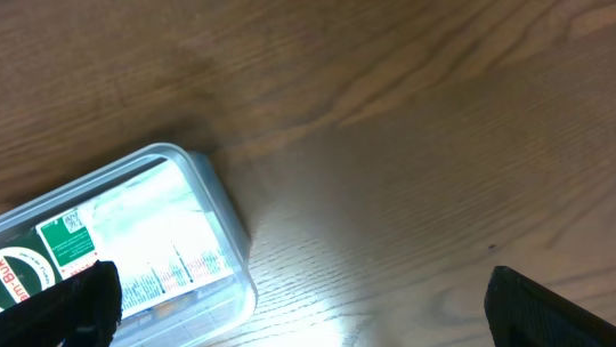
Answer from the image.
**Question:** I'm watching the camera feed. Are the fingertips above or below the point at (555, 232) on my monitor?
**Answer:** below

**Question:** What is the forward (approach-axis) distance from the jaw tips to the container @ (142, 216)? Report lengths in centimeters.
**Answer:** 15.8 centimeters

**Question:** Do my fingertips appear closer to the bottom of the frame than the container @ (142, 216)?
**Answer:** yes

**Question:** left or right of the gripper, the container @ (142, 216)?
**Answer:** left

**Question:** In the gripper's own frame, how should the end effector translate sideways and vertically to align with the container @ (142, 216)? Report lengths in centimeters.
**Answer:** left by 12.0 centimeters, then down by 8.1 centimeters

